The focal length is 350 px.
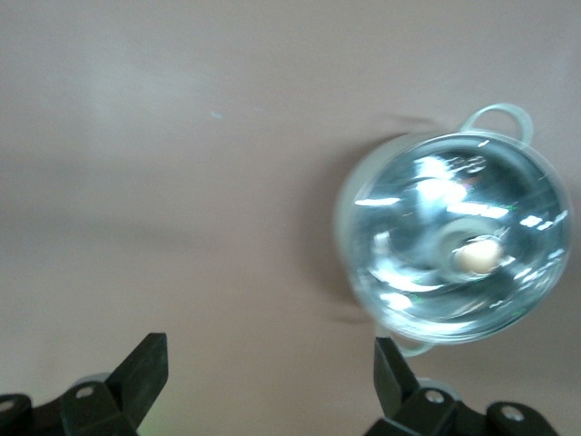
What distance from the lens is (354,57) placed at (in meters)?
0.474

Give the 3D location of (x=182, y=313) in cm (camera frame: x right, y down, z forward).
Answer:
(-17.7, 14.7, 56.3)

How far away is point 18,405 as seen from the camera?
0.096 m

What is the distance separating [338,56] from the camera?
47.4cm

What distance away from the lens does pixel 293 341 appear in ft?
1.860

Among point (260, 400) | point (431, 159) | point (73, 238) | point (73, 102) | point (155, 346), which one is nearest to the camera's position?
point (155, 346)

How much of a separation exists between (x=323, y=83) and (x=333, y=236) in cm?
21.8

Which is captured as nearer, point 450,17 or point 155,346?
point 155,346

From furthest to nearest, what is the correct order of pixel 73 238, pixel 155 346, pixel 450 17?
1. pixel 73 238
2. pixel 450 17
3. pixel 155 346

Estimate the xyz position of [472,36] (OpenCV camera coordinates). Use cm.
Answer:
(23.9, -24.6, 46.4)

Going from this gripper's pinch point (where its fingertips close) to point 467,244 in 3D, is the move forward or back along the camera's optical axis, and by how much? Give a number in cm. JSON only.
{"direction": "forward", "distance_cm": 24.7}

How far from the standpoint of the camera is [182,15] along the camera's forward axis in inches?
18.48

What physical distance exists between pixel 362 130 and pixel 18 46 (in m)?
0.490

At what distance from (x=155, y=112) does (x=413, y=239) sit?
39.3 cm

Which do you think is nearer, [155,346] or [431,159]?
[155,346]

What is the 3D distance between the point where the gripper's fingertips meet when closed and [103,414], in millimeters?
85

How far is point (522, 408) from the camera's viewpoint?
95 mm

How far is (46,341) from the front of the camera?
581mm

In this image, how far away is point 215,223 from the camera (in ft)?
1.737

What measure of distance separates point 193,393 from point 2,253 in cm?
38.0

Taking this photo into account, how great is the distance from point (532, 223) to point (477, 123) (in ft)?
0.548

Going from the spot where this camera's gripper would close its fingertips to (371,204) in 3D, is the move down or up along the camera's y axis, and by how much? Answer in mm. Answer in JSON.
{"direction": "up", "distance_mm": 81}

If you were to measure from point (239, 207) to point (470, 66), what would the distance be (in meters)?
0.375

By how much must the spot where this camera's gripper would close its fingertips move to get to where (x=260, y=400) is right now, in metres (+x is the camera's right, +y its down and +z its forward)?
(-0.044, 0.239, 0.427)

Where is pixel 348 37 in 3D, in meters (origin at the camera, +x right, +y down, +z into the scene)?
(0.073, -0.247, 0.469)

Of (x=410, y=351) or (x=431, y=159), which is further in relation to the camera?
(x=410, y=351)

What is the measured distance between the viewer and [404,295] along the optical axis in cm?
42.9
